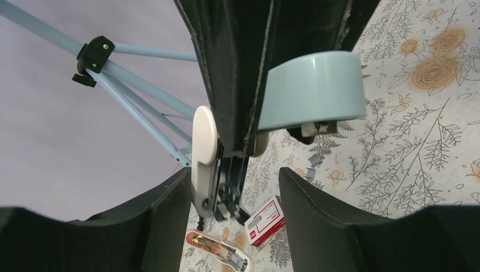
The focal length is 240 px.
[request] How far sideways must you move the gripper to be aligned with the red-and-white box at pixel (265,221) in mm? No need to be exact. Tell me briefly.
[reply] Roughly 36 mm right for the red-and-white box at pixel (265,221).
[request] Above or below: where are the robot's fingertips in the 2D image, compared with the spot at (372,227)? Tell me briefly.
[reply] The robot's fingertips appear above the spot at (372,227) in the 2D image.
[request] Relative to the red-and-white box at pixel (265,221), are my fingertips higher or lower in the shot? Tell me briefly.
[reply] In the shot, the fingertips appear higher than the red-and-white box at pixel (265,221).
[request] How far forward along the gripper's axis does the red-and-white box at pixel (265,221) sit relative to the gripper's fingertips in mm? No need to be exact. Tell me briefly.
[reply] 45 mm from the fingertips.
